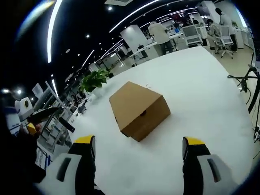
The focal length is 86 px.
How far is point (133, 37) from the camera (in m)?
4.72
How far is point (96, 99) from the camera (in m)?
1.00
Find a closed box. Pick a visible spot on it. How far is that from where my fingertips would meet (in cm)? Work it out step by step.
Where the fingertips would meet: at (143, 134), depth ≈ 12.8 cm
Closed box: at (139, 109), depth ≈ 24.6 cm
Ahead = object depth − fingertip depth = 24.6 − 12.8 = 11.8 cm
Right of the fingertips ≈ -0.1 cm
Down from the fingertips ≈ -2.4 cm
Straight-line distance = √(ahead² + right² + down²) = √(11.8² + (-0.1)² + (-2.4)²) = 12.0 cm
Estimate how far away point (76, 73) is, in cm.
524.6
